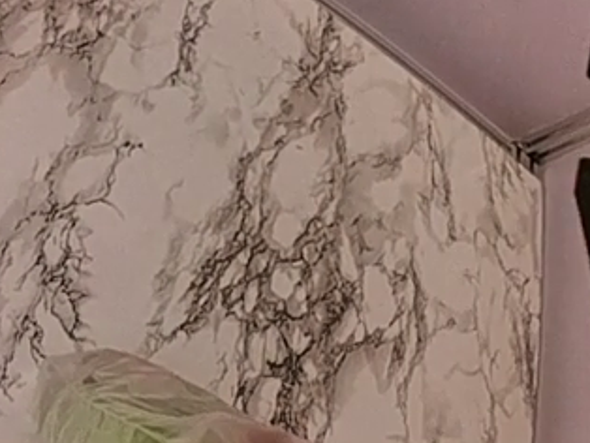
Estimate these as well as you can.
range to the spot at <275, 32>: 57 centimeters
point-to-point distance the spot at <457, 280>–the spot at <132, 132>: 34 centimeters
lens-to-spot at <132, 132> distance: 45 centimeters
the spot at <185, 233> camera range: 45 centimeters
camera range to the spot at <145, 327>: 41 centimeters
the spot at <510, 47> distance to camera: 72 centimeters
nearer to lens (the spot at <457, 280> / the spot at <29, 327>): the spot at <29, 327>
